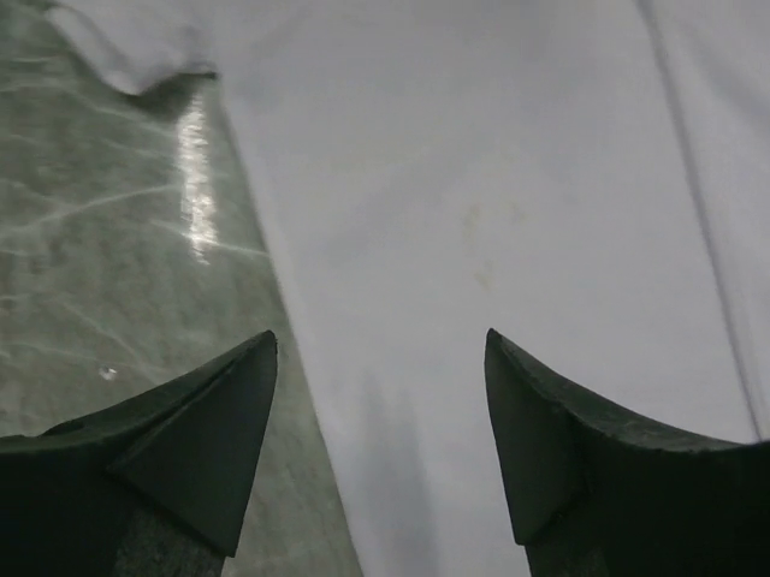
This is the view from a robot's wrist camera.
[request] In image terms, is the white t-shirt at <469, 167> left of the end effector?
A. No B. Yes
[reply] A
